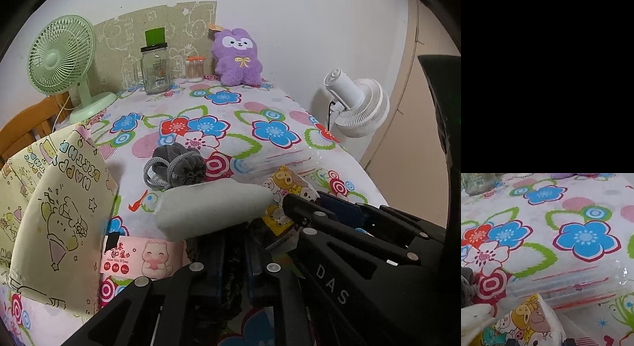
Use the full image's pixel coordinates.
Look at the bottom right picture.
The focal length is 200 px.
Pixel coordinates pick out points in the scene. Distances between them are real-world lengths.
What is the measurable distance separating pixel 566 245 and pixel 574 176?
0.908 ft

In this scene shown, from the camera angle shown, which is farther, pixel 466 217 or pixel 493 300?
pixel 466 217

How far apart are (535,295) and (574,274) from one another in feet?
0.174

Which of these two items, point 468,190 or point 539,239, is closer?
point 539,239

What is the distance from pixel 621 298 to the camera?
0.172m

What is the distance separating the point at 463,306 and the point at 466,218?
239 millimetres

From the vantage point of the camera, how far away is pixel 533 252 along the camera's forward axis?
242 mm

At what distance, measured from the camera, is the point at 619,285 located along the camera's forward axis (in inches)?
6.84

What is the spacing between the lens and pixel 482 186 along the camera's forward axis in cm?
45.8

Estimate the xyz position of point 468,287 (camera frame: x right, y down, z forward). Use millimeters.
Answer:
(-76, 25, 184)

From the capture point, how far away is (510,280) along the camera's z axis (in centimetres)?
21.0

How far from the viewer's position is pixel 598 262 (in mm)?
211

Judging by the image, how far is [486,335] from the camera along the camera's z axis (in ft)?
0.419

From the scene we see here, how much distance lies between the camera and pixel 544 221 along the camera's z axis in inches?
11.60

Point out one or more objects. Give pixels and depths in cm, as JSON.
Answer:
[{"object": "cartoon tissue pack", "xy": [532, 332], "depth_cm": 11.6}]

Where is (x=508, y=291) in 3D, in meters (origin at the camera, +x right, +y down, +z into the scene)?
(-0.039, 0.032, 0.200)

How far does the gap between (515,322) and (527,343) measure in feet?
0.064

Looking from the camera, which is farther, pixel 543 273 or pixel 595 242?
pixel 595 242
